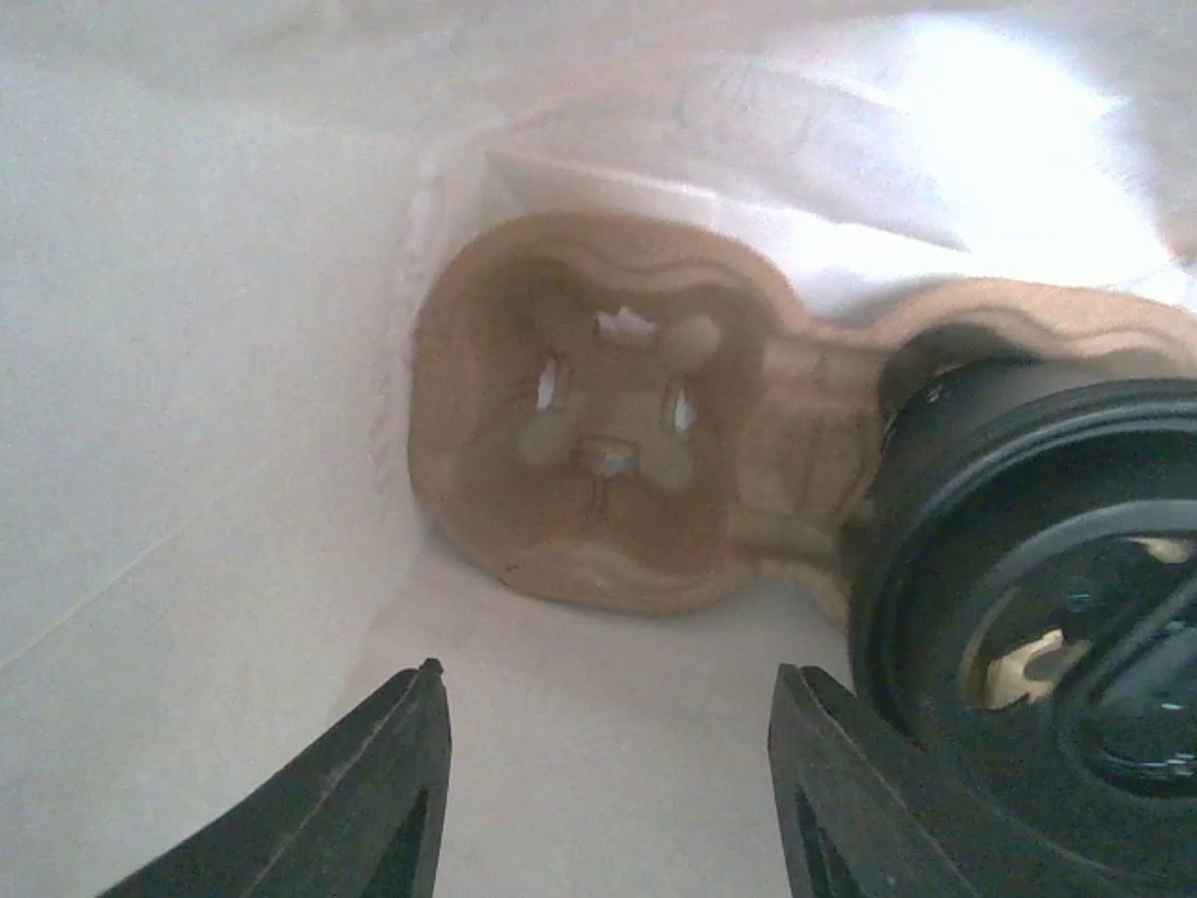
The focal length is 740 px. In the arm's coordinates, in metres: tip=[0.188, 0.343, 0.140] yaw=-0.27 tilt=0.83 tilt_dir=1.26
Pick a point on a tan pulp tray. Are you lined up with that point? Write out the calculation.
Tan pulp tray: at (646, 434)
Where the gripper would land, going straight down: (590, 726)
Offset right in the picture ≈ 0.018 m
Offset up in the picture ≈ 0.092 m
Picture right, in the arm's axes = (cos(yaw), sin(yaw)) = (cos(-0.27), sin(-0.27)) = (0.964, -0.267)
Picture up, in the arm's axes = (-sin(yaw), cos(yaw)) = (0.267, 0.964)
Move = offset right × picture right + offset up × picture up = 0.018 × (0.964, -0.267) + 0.092 × (0.267, 0.964) = (0.042, 0.084) m
New position = tip + move = (0.188, 0.343) + (0.042, 0.084) = (0.230, 0.427) m
Distance to move = √(0.042² + 0.084²) = 0.094 m
Lined up (within 0.02 m)? 0.094 ≥ 0.02, so no
